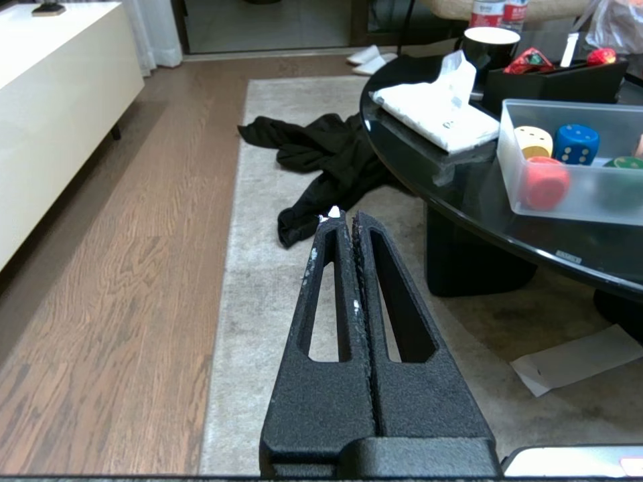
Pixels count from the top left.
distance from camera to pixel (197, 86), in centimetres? 197 cm
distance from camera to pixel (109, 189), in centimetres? 133 cm
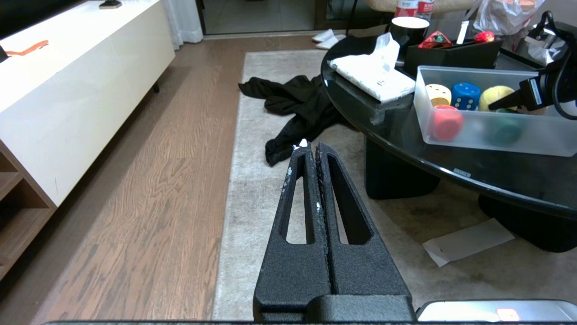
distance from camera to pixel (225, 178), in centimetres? 108 cm
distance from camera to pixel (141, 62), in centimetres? 131 cm
